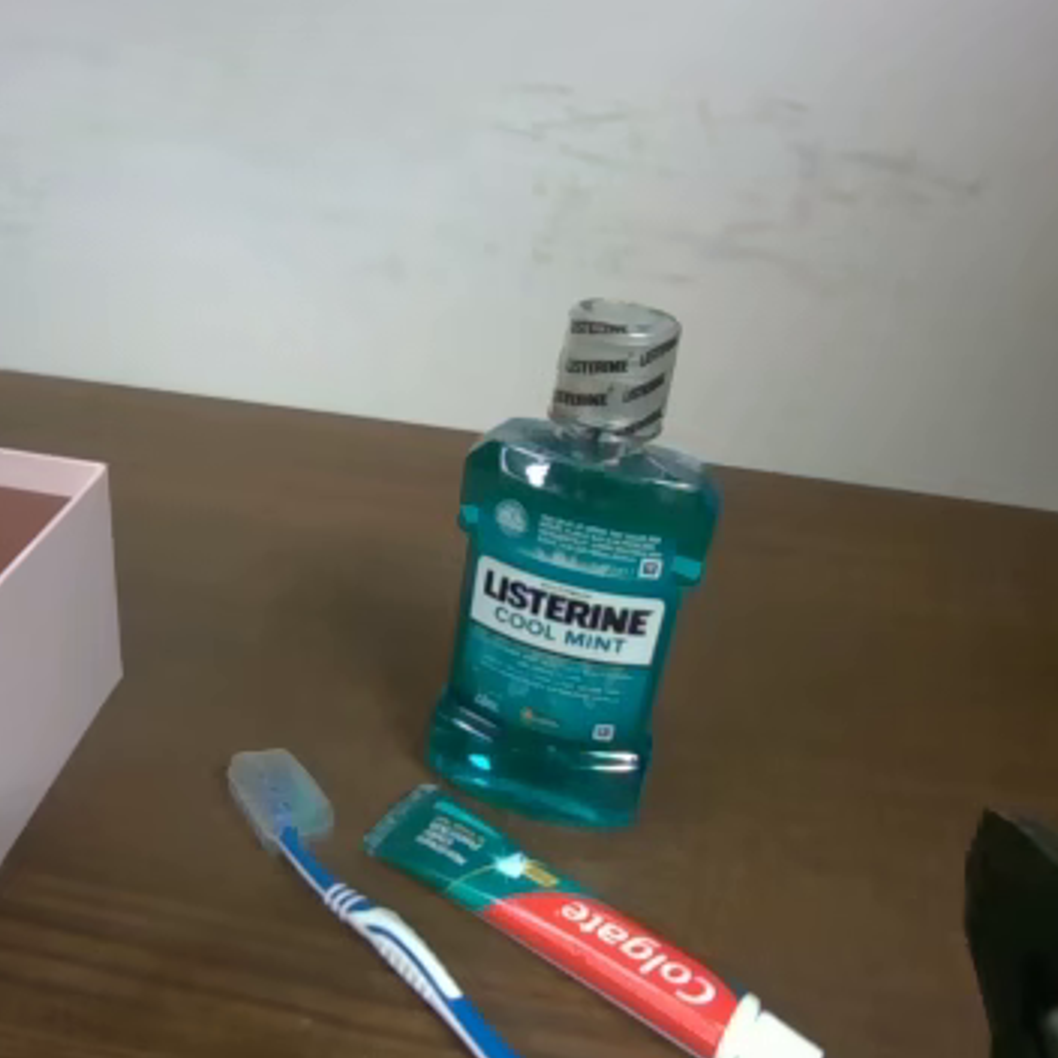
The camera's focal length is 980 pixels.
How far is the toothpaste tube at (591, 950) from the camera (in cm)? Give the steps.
Physical size: about 2.1 cm
Opposite edges: (575, 975), (616, 912)
Size in pixels = sqrt((616 - 575)^2 + (975 - 912)^2) = 75 px
Depth = focal length * physical size / size in pixels = 980 * 2.1 / 75 = 27.4 cm
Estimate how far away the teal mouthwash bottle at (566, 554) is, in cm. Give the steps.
Physical size: about 6.9 cm
Opposite edges: (465, 529), (689, 585)
Size in pixels = sqrt((689 - 465)^2 + (585 - 529)^2) = 231 px
Depth = focal length * physical size / size in pixels = 980 * 6.9 / 231 = 29.3 cm
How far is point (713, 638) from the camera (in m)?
0.451
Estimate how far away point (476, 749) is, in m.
0.336
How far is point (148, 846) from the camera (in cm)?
31.2
